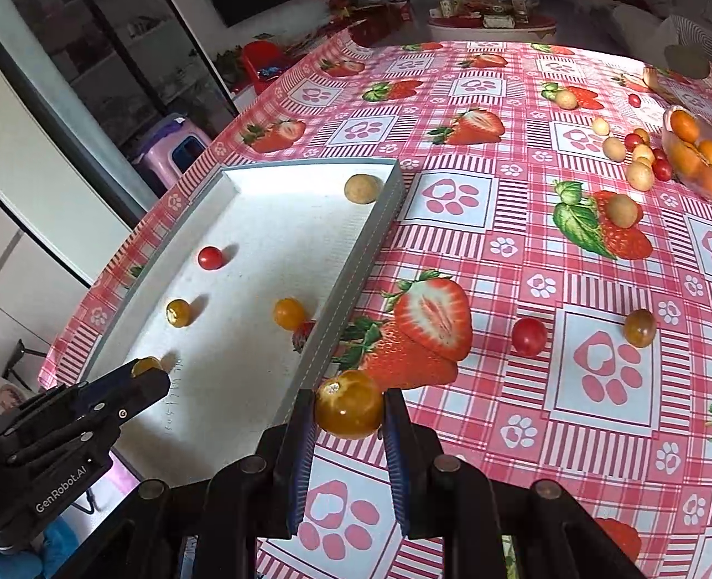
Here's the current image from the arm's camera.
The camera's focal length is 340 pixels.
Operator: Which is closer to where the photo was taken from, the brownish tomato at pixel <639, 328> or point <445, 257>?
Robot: The brownish tomato at pixel <639, 328>
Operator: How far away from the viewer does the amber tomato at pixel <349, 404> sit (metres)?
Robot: About 0.109 metres
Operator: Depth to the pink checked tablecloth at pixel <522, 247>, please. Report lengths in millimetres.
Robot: About 216 millimetres
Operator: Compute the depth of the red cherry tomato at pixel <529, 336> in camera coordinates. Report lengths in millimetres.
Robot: About 165 millimetres
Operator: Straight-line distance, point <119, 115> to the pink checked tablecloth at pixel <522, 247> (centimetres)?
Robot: About 182.6 centimetres
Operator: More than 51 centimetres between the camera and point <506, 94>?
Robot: No
